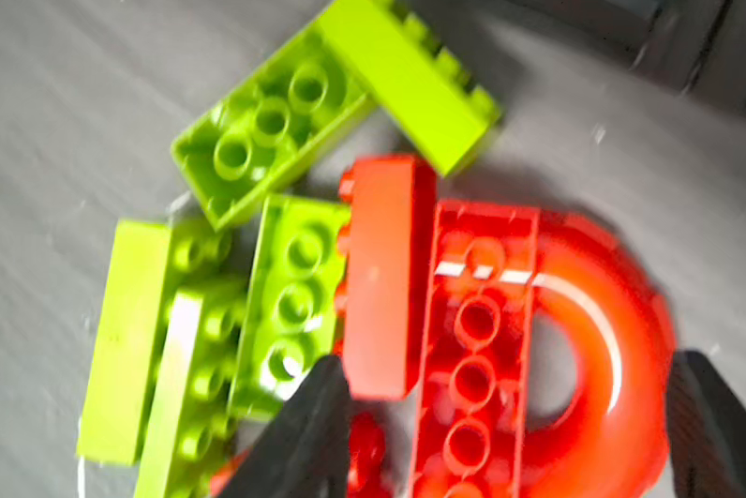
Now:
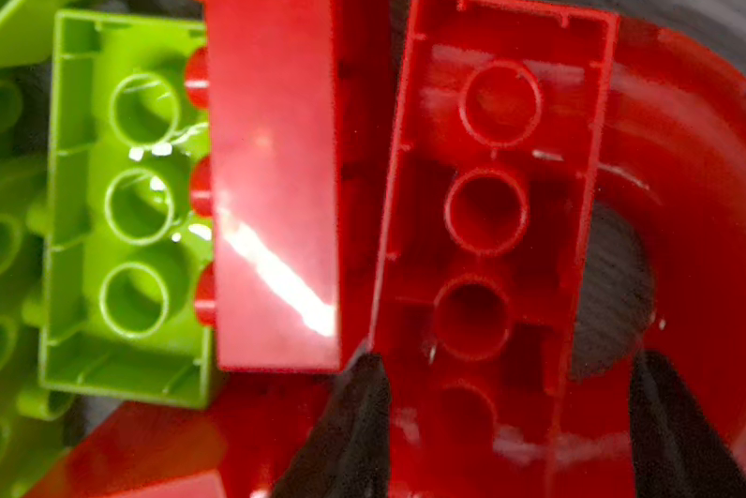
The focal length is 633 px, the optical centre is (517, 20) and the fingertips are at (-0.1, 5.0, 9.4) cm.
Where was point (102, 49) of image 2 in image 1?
[281, 218]
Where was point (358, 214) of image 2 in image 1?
[416, 320]
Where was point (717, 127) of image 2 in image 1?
[603, 279]
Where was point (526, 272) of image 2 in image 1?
[500, 360]
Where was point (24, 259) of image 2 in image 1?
[232, 334]
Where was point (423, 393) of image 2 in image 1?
[445, 429]
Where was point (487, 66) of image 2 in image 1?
[476, 242]
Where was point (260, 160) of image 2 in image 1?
[370, 286]
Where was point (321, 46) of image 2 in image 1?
[405, 229]
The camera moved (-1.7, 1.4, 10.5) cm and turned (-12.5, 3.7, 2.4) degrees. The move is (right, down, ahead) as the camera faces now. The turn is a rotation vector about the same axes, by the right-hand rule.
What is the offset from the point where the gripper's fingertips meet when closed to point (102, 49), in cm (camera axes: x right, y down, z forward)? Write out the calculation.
Match in image 1: (281, 218)
Lens distortion: small
Corrected for the turn = (281, 218) rotated by (12.5, -3.7, -2.4) degrees = (250, 87)
Disparity in x = 250 - 102 = 148 px
Pixels from centre = 250 - 517 = -267 px
Depth = (focal length × move right - pixels from centre × move ahead) / disparity = (633 × (-1.7) - (-267) × 10.5) / 148 = (-1076.1 - (-2803.5)) / 148 = 1727.4 / 148 = 11.7 cm
Right of the camera = (x - centre x) × depth / focal length = (102 - 517) × 11.7 / 633 = -7.7 cm
Down from the camera = (y - centre y) × depth / focal length = (49 - 20) × 11.7 / 633 = 0.5 cm
Offset = (right, down, depth) - fingertips = (-7.7, 0.5, 11.7) - (-0.1, 5.0, 9.4) = (-7.6, -4.5, 2.3) cm
If I closed now, would that point be between the fingertips? no
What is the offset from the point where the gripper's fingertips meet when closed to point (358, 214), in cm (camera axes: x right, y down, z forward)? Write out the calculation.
Match in image 1: (416, 320)
Lens distortion: small, but non-square pixels can throw off triangulation
Depth ≈ 9.8 cm
Right of the camera ≈ -2.5 cm
Down from the camera ≈ 2.8 cm
Offset = (right, down, depth) - fingertips = (-2.5, 2.8, 9.8) - (-0.1, 5.0, 9.4) = (-2.4, -2.2, 0.4) cm
If I closed now, would that point be between the fingertips? maybe
